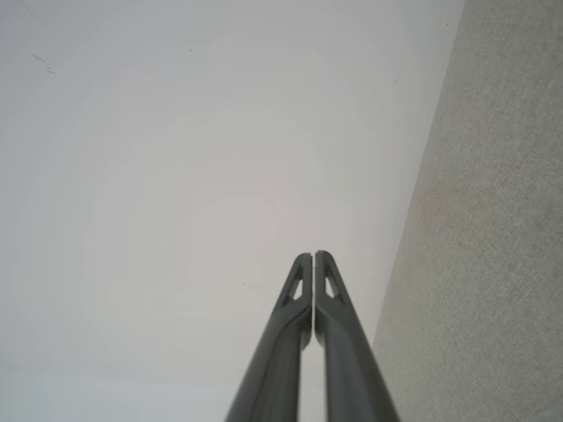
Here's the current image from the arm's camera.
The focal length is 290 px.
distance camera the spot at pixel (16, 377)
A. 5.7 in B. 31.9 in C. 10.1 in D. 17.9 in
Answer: B
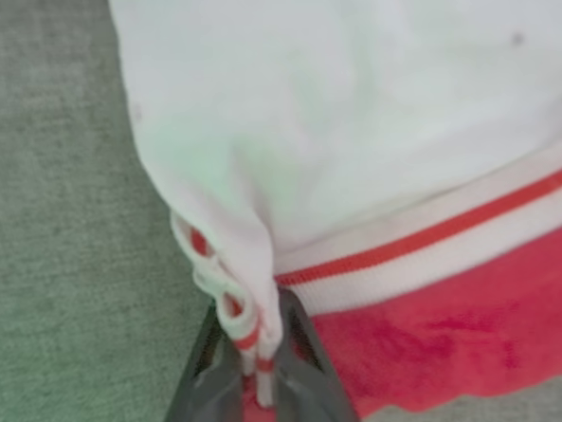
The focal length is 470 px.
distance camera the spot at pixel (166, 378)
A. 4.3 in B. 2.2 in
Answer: A
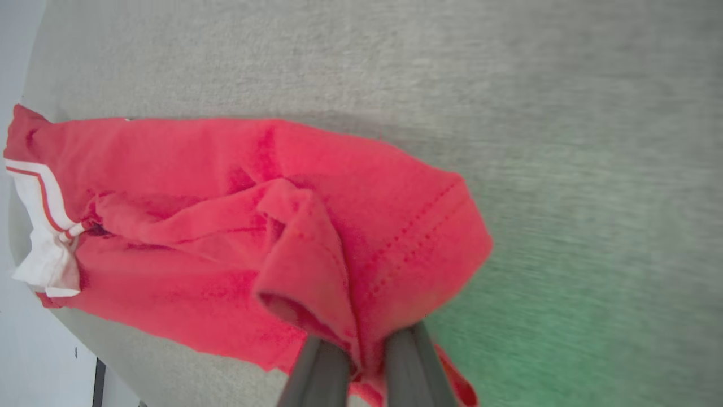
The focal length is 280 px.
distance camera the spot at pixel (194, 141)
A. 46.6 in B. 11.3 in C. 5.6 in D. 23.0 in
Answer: C
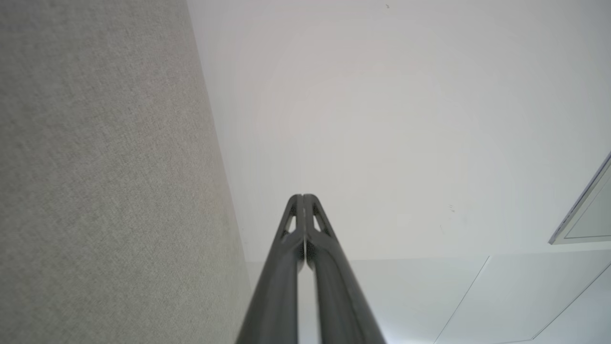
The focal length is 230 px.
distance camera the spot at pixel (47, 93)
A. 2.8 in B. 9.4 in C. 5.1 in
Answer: C
